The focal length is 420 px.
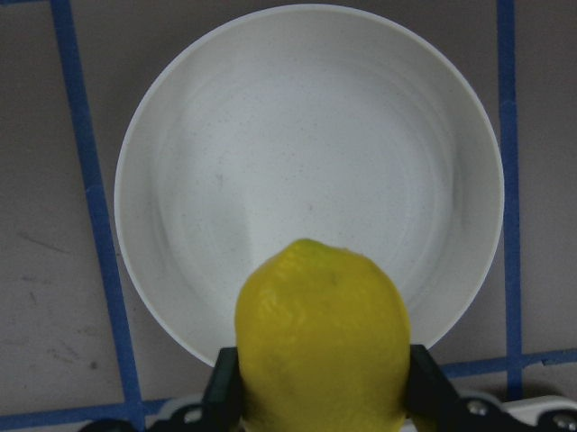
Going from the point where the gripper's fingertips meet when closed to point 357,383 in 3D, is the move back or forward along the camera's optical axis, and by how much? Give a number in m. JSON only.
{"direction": "back", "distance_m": 0.032}

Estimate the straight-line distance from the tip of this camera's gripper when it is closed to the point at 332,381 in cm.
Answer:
3.4

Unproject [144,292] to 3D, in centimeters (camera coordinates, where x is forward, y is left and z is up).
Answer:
(21.3, 7.4, -3.9)

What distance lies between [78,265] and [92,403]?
0.282ft

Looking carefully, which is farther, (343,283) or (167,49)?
(167,49)

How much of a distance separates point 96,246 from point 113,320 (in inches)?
1.77

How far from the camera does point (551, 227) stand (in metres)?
0.249

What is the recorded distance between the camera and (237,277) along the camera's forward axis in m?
0.238

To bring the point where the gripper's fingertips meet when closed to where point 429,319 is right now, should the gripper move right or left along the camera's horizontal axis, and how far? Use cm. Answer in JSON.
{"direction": "right", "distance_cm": 6.6}

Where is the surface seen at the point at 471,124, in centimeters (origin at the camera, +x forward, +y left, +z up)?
(21.5, -9.3, 4.7)

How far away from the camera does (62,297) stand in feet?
0.781

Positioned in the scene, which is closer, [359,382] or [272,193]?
[359,382]

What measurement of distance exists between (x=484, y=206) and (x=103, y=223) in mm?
207

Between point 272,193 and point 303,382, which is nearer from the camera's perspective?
point 303,382

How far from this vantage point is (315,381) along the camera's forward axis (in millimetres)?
127

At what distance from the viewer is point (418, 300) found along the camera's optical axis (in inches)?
9.50

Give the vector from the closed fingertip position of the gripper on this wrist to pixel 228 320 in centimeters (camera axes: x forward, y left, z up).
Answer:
(7.8, 4.7, -0.2)

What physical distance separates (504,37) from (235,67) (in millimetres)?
147

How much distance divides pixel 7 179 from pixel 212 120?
11.6 centimetres

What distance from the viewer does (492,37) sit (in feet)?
0.747

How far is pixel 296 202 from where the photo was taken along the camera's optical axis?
0.766 ft

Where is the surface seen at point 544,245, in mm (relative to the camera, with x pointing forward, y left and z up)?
(250, -152, -18)

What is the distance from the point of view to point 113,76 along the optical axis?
22.0 cm

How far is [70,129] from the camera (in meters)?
0.223

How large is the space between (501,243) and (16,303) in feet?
0.928
